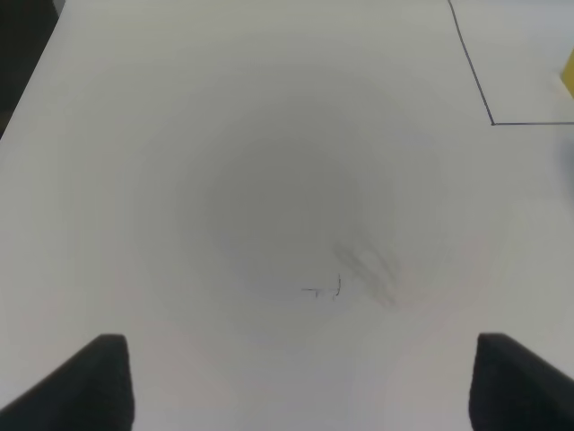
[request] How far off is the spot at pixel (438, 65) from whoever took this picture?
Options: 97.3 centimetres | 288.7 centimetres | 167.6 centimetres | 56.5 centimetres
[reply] 56.5 centimetres
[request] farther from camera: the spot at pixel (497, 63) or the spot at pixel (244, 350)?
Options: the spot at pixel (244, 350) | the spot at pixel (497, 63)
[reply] the spot at pixel (497, 63)
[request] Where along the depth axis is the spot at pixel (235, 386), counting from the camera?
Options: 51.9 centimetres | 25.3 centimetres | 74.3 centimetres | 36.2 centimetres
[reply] 36.2 centimetres
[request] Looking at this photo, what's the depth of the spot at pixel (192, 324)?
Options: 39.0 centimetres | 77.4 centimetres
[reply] 39.0 centimetres
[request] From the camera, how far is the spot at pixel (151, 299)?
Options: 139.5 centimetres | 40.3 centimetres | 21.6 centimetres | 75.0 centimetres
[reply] 40.3 centimetres
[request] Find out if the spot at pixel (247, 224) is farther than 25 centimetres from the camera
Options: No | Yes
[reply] Yes
